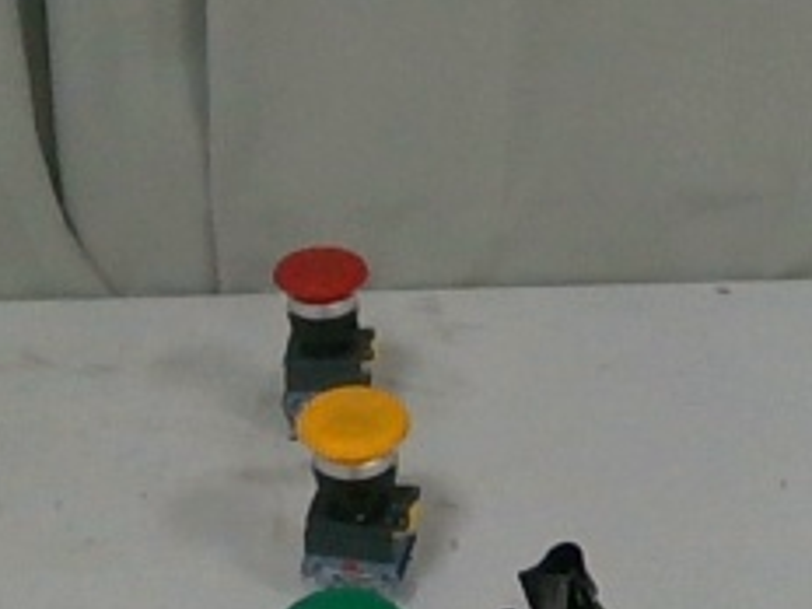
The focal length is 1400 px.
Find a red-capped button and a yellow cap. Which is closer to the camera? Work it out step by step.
Red-capped button: at (320, 274), depth ≈ 56.6 cm
Yellow cap: at (351, 428), depth ≈ 47.1 cm
Compare the depths: 47.1 < 56.6
Closer to the camera: yellow cap
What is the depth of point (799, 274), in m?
0.698
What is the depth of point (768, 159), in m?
0.652
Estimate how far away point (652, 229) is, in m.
0.680
